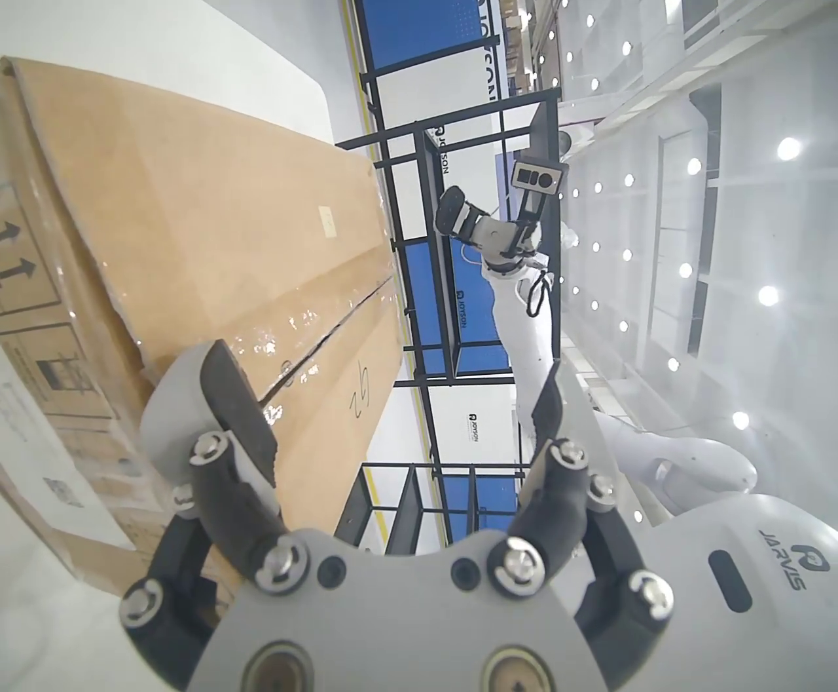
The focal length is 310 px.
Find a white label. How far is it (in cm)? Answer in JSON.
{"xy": [327, 219], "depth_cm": 21.6}
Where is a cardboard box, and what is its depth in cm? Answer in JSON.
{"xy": [161, 222], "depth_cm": 9.6}
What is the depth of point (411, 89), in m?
2.428
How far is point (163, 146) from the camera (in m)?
0.098
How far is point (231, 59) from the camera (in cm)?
33.4
